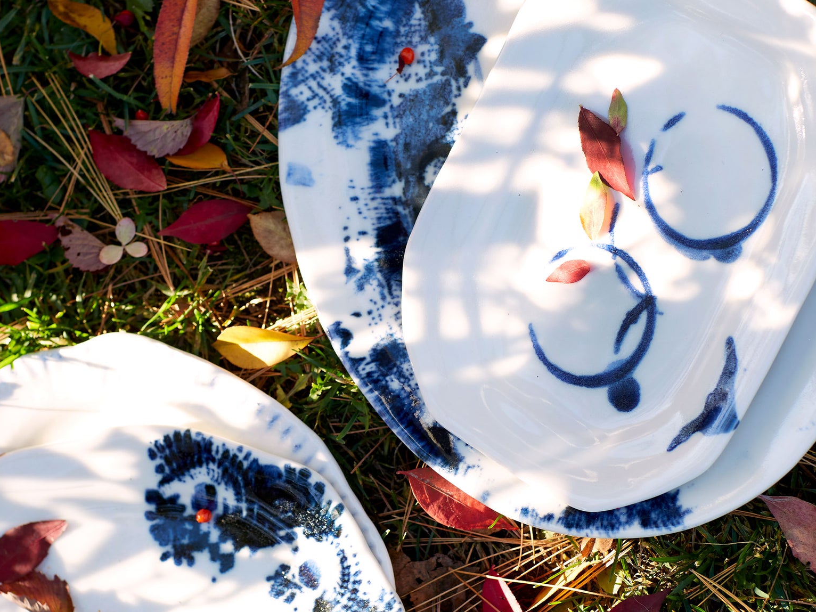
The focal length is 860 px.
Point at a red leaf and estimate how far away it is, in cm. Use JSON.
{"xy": [450, 502], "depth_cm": 41.0}
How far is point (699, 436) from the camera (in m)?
0.36
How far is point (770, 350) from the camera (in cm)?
34.5
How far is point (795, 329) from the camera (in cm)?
35.6
